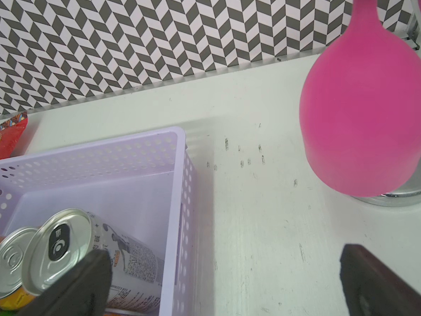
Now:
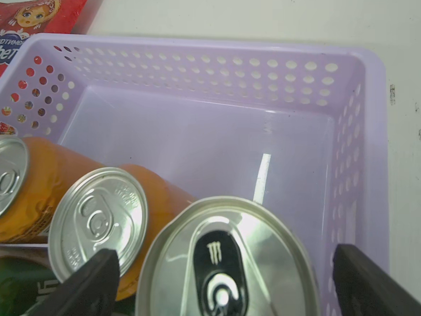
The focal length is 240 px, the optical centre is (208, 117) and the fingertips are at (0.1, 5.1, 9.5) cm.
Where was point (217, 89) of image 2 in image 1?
[116, 170]
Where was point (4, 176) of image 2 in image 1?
out of view
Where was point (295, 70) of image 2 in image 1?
[152, 146]
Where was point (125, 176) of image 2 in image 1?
[33, 230]
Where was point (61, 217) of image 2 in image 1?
out of view
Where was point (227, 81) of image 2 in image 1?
[120, 163]
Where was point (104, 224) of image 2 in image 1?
[17, 258]
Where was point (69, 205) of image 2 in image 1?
out of view
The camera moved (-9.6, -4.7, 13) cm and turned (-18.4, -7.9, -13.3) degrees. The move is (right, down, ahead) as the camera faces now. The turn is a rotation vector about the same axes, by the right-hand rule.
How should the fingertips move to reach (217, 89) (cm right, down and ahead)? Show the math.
Match in image 1: (116, 170)
Lens distortion: small
With the camera's turn undone = (116, 170) rotated by (18.4, 7.9, 13.3) degrees = (152, 74)
Disparity in x = 152 - 217 = -65 px
Pixels from centre = 152 - 208 = -56 px
Depth = (focal length · move right - pixels from centre · move ahead) / disparity = (240 · (-9.6) - (-56) · 13) / (-65) = (-2304 - (-728)) / (-65) = -1576 / (-65) = 24.2 cm
Right of the camera ≈ 0.8 cm
Down from the camera ≈ -2.7 cm
From the fingertips = (right, down, depth) - fingertips = (0.8, -2.7, 24.2) - (0.1, 5.1, 9.5) = (0.7, -7.8, 14.7) cm
Between the fingers? no
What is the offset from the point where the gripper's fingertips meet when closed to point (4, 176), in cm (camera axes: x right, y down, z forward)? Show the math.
Match in image 1: out of view, so can't triangulate
Depth by eye ≈ 14.6 cm
Right of the camera ≈ -12.6 cm
Down from the camera ≈ 3.4 cm
From the fingertips = (right, down, depth) - fingertips = (-12.6, 3.4, 14.6) - (0.1, 5.1, 9.5) = (-12.7, -1.7, 5.1) cm
Between the fingers? no
